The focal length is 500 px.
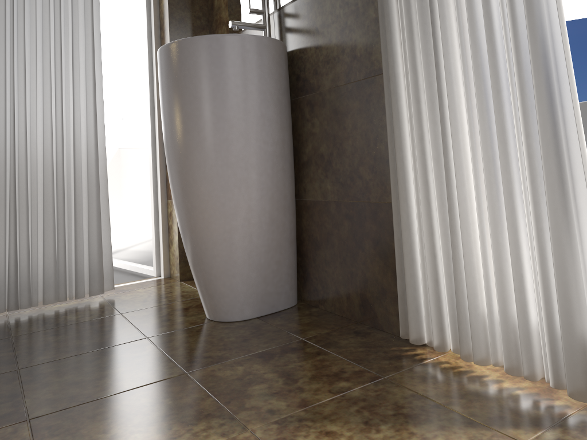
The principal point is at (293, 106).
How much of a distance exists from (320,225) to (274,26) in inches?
30.1

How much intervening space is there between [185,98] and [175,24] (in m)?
0.92

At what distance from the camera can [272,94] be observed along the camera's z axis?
1602 millimetres

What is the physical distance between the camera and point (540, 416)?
2.91 ft

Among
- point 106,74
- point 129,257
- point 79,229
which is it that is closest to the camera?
point 79,229

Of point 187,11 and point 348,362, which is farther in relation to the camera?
point 187,11

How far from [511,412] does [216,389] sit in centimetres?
60

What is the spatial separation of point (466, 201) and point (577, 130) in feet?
0.94

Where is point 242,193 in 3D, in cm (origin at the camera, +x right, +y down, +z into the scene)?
(-16, 27, 153)

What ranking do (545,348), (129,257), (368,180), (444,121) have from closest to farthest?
(545,348) → (444,121) → (368,180) → (129,257)

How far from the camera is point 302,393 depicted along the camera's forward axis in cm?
104

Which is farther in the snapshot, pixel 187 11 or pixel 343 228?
pixel 187 11

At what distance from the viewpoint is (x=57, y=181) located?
1960 millimetres

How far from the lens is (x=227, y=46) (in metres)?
1.55

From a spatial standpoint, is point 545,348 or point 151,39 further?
point 151,39

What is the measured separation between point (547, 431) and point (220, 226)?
0.96 m

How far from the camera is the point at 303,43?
1731 millimetres

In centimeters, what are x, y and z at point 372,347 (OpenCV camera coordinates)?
(20, 62, 127)

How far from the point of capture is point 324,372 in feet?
3.74

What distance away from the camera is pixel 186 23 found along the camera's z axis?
2394 millimetres

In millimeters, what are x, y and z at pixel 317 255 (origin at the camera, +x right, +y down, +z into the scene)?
(79, 498, 1655)

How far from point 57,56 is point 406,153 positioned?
4.94 feet

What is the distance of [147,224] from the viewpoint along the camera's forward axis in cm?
247
